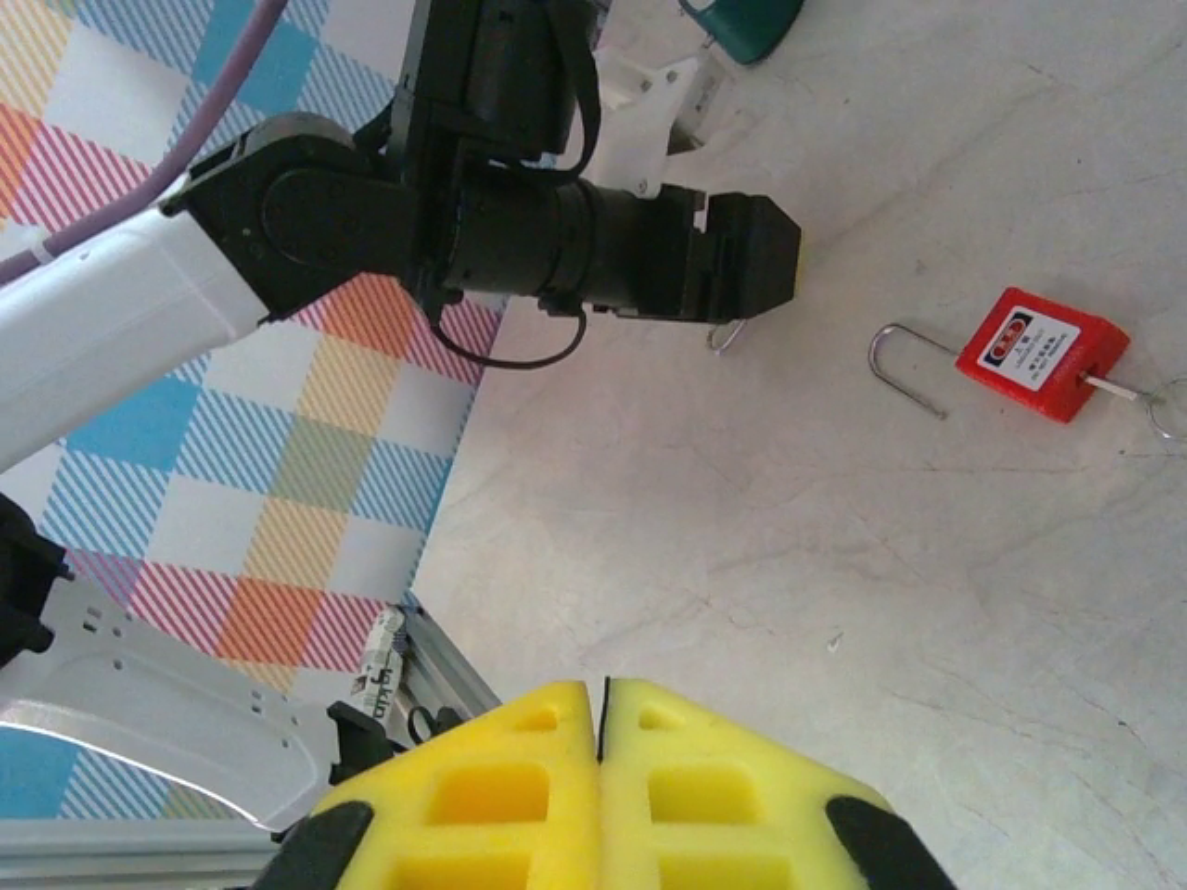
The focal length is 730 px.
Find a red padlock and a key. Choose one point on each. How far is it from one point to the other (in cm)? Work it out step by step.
Red padlock: at (1039, 355), depth ≈ 27.7 cm
Key: at (1123, 388), depth ≈ 25.4 cm
Difference across the image ≈ 2.1 cm
Depth difference = 27.7 - 25.4 = 2.3 cm
Total distance = sqrt(difference across the image^2 + depth difference^2) = sqrt(2.1^2 + 2.3^2) = 3.1 cm
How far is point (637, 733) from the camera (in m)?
0.076
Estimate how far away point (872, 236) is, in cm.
38.8
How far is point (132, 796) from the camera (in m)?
0.712
